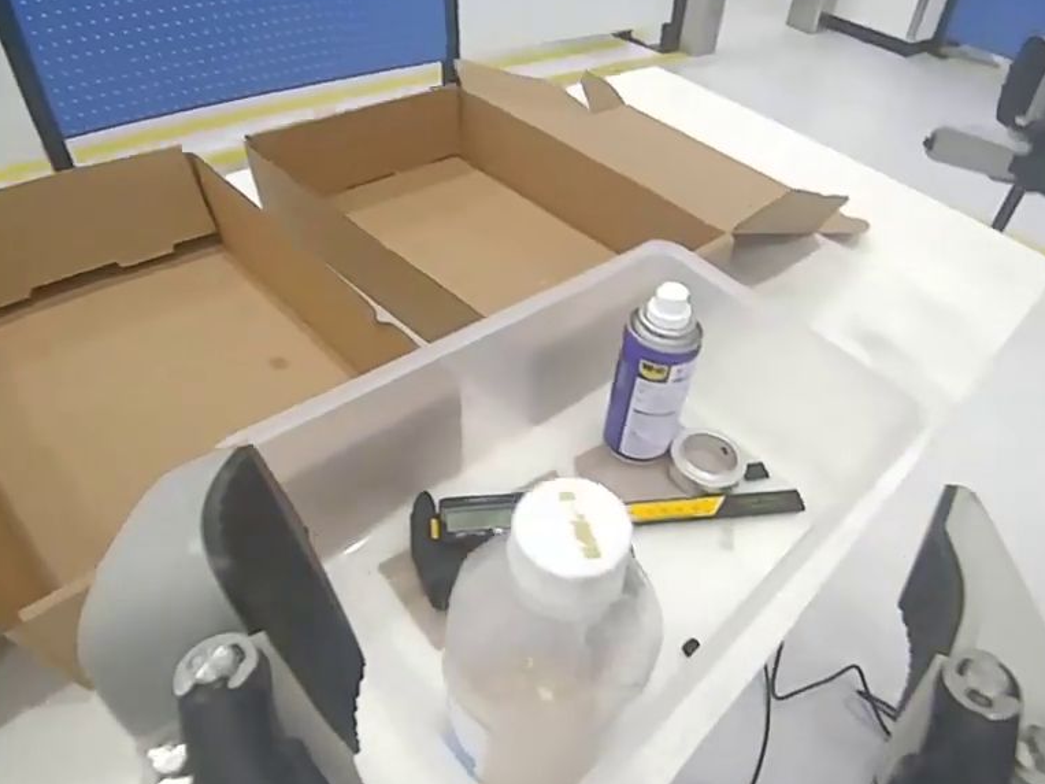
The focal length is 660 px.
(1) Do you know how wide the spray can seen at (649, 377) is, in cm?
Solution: Roughly 4.2 cm.
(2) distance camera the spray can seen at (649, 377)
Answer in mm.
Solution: Roughly 364 mm.
